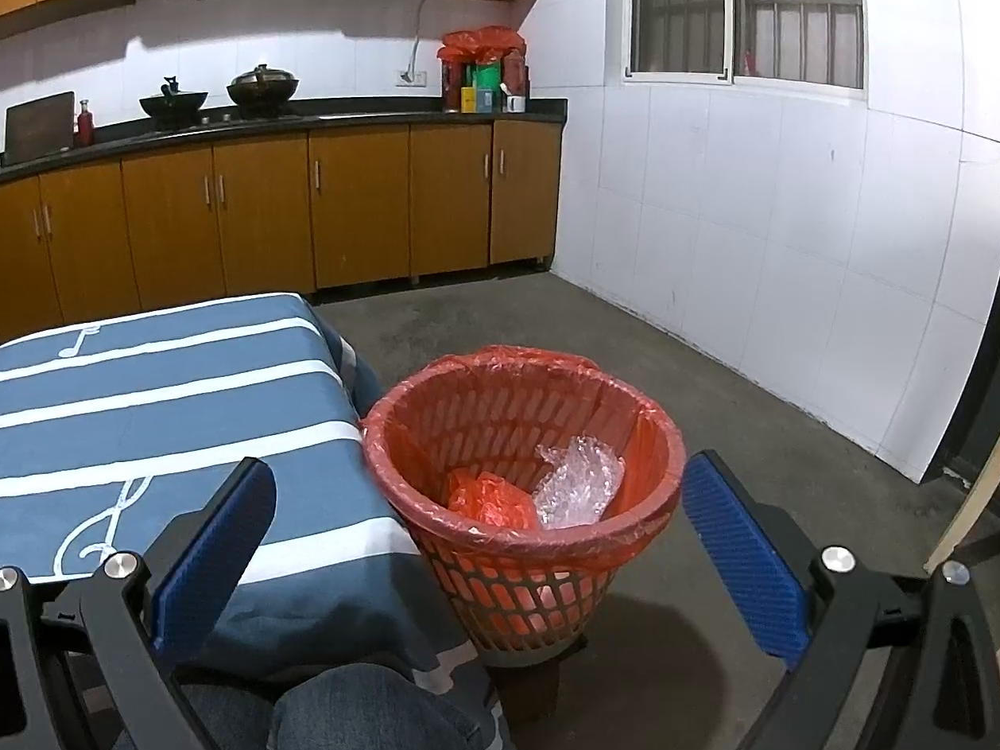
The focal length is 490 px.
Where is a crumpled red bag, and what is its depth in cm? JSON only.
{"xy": [489, 502], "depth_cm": 45.4}
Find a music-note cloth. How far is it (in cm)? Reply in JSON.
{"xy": [108, 437], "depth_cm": 36.1}
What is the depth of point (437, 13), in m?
2.218
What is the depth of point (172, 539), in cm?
7.4
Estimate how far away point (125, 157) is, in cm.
139.1
